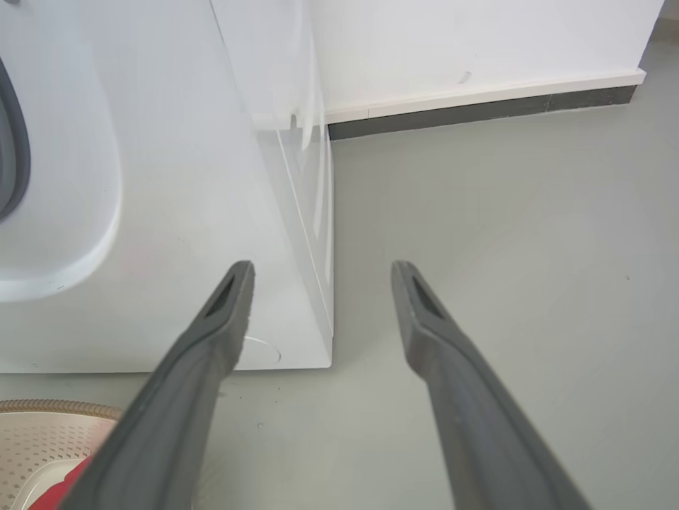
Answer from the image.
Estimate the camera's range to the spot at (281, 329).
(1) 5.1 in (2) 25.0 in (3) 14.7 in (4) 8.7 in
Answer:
3
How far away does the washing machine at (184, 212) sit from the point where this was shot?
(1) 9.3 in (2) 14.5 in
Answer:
1
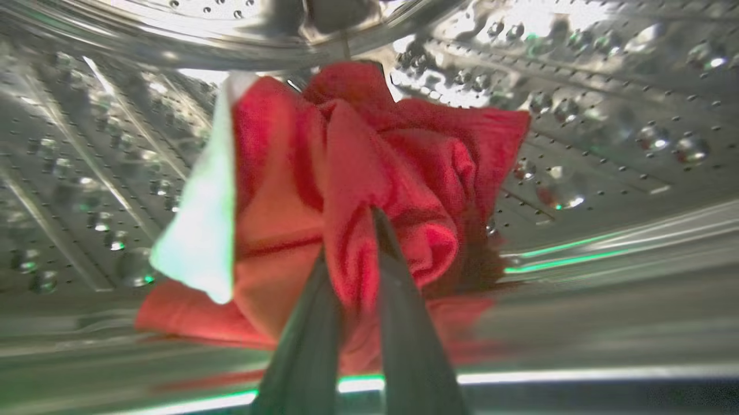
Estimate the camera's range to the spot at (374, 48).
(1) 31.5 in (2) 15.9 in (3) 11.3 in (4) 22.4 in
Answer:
3
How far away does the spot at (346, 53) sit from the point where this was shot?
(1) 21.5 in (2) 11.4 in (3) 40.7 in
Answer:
2
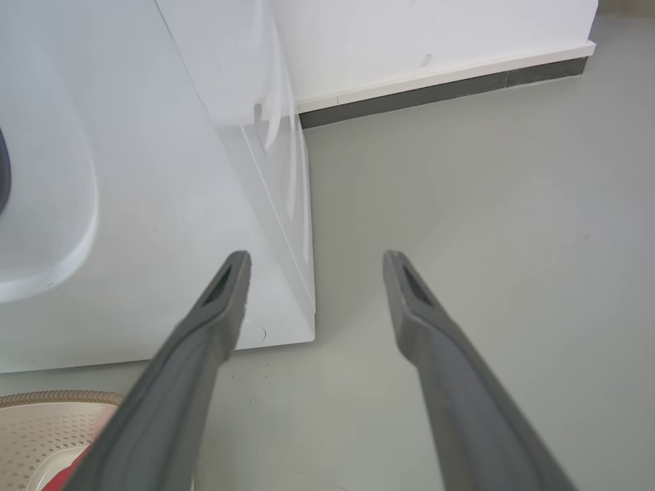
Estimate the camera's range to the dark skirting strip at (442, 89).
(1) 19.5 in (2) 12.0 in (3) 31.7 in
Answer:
3
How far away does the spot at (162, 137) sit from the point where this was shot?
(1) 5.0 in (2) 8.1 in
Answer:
2
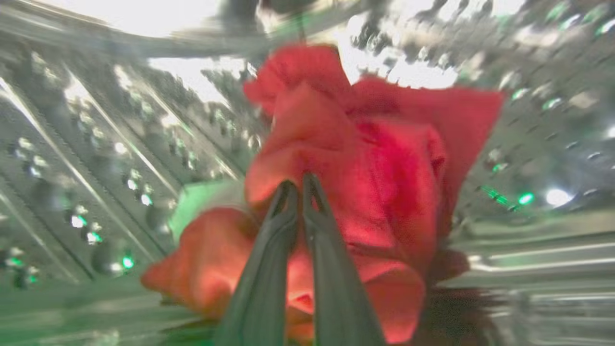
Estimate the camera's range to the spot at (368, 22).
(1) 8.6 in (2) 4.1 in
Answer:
1
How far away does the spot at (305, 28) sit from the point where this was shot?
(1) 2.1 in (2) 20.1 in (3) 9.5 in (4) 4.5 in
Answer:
3
